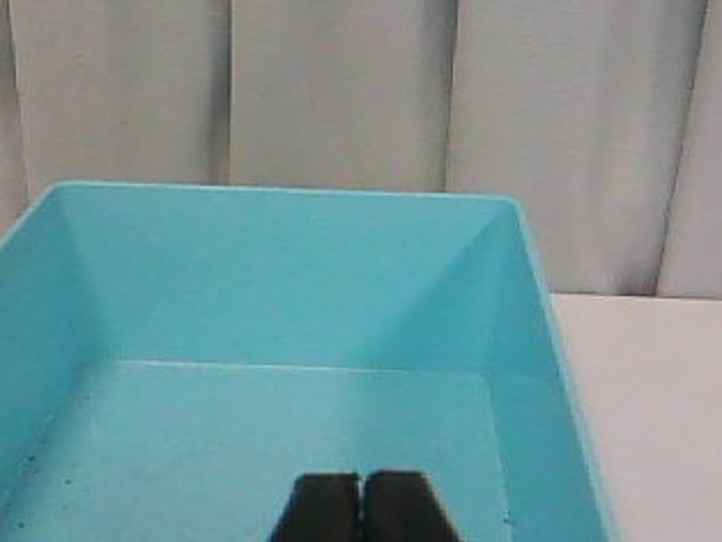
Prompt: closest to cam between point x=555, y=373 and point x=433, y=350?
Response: point x=555, y=373

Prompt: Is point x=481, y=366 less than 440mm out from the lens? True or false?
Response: false

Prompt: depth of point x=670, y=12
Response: 624mm

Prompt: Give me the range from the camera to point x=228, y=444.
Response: 532mm

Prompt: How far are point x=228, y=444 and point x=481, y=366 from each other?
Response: 143mm

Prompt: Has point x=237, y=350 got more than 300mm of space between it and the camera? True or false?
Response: true

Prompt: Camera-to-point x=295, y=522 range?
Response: 101mm

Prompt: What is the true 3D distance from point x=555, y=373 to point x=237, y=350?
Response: 230mm

